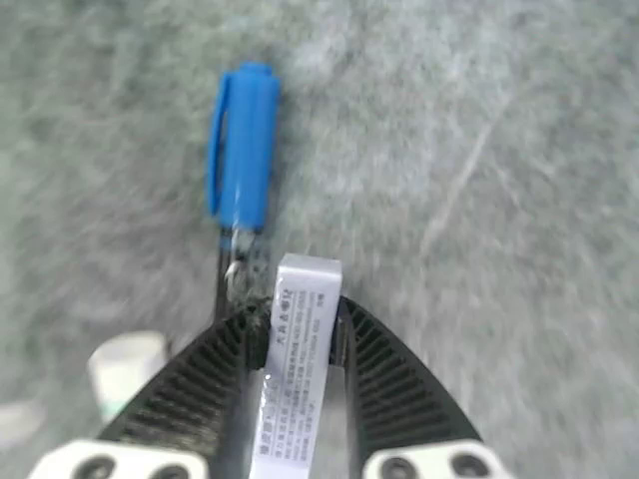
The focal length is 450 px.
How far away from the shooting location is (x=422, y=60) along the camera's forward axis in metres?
0.116

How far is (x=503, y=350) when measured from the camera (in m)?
0.134

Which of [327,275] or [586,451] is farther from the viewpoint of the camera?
[586,451]

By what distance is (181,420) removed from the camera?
85 mm

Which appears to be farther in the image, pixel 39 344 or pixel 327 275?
pixel 39 344

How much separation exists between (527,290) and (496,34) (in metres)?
0.070

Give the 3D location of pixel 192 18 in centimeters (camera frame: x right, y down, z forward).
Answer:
(-3.5, -5.6, 11.4)

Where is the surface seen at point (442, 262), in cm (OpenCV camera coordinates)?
(3.2, 0.7, 12.8)

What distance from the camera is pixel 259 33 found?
0.115 meters

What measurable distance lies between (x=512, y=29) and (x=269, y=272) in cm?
9.1

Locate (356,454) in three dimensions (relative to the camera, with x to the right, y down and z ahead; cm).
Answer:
(0.5, 3.9, 8.1)

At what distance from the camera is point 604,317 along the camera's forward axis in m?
0.132

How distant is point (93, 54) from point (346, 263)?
86mm

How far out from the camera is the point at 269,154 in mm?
113

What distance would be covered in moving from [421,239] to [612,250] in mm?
54

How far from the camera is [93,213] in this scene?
0.410 ft

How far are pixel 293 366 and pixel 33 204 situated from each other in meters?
0.084

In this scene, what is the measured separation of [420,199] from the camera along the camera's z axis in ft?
0.407

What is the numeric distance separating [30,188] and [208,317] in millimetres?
60

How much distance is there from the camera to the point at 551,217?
0.125 metres
